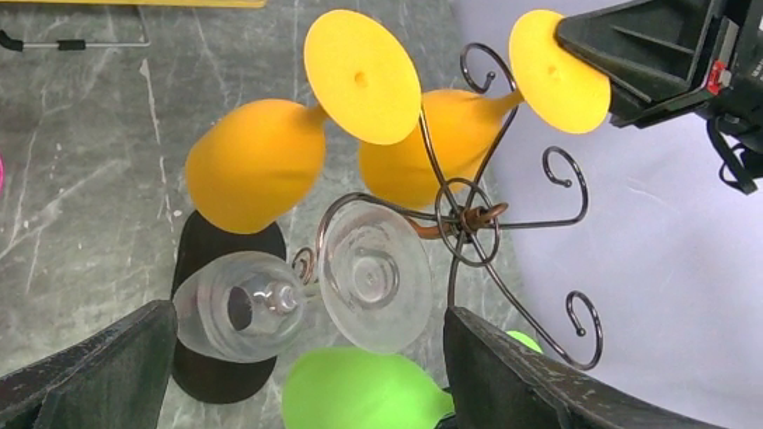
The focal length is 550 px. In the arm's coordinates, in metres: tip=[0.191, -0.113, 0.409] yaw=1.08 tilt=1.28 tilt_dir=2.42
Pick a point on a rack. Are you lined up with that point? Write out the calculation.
Rack: pixel (469, 218)
Going straight down, the gripper lands at: (31, 388)
Offset right in the picture ~ 0.169 m
Offset up in the picture ~ 0.090 m
Picture right, in the arm's axes = (cos(yaw), sin(yaw)) = (cos(1.08), sin(1.08)) = (0.471, 0.882)
Picture up, in the arm's axes = (-sin(yaw), cos(yaw)) = (-0.882, 0.471)
Move = offset right * picture right + offset up * picture up = 0.169 * (0.471, 0.882) + 0.090 * (-0.882, 0.471) = (0.000, 0.191) m
Goal = tip + move = (0.191, -0.113) + (0.000, 0.191) = (0.191, 0.078) m
Length of the move = sqrt(0.000**2 + 0.191**2) = 0.191 m
Lined up (within 0.02 m)? 0.191 >= 0.02, so no
